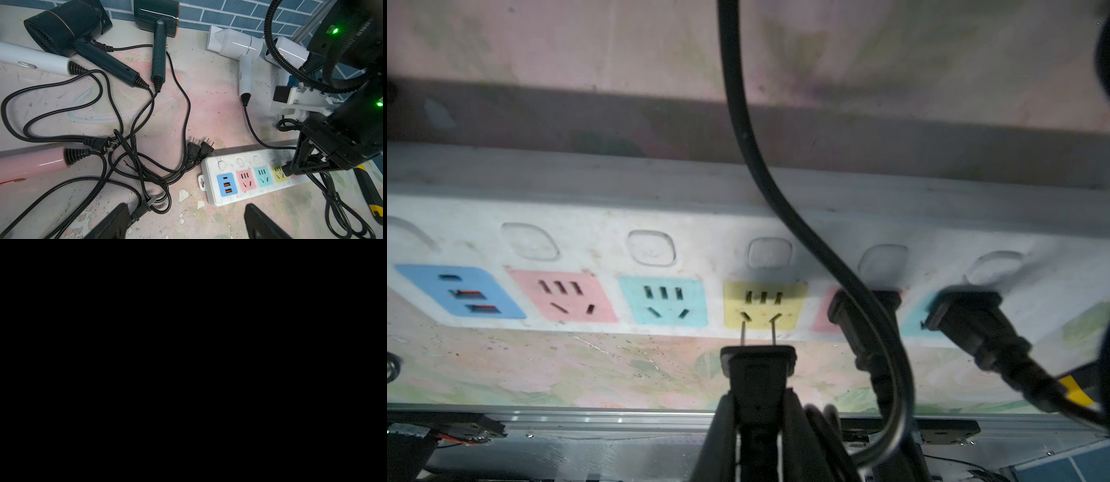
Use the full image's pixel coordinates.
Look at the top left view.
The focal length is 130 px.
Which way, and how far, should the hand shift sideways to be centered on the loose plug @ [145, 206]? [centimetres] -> Left by 6.3 centimetres
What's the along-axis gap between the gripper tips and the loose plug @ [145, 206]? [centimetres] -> ~6.6 centimetres
